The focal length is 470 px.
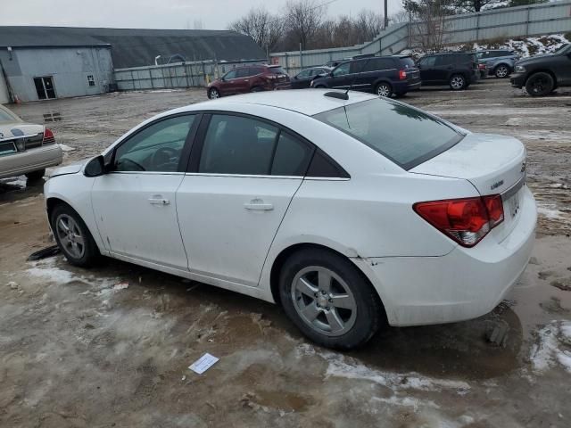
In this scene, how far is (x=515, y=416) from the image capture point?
2.39 m

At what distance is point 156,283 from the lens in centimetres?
423

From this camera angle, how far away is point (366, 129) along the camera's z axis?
308 cm

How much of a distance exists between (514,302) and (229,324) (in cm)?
211

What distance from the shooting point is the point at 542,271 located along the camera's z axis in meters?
3.91

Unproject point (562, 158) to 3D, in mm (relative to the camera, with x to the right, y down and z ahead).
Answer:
(4436, -893, 7520)

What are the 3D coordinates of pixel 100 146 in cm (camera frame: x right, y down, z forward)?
(-490, -178, 1242)

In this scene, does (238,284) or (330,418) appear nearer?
(330,418)

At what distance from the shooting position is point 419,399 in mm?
2564

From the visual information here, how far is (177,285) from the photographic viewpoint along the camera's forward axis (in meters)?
4.17

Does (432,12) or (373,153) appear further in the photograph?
(432,12)

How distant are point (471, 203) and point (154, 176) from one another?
2.35 meters

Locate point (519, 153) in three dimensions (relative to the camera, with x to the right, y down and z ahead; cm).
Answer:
(152, -39, 305)

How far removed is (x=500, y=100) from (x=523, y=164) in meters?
14.0

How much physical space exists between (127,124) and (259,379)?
16.0m

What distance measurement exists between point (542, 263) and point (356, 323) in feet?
7.12

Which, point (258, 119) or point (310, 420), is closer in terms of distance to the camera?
point (310, 420)

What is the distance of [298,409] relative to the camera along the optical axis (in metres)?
2.58

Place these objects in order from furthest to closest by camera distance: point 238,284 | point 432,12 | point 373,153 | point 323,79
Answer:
point 432,12, point 323,79, point 238,284, point 373,153

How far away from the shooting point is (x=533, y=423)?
234 centimetres

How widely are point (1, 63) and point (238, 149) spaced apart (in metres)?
45.7

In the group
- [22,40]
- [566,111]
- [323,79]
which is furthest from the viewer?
[22,40]

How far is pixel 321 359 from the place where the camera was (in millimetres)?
2969
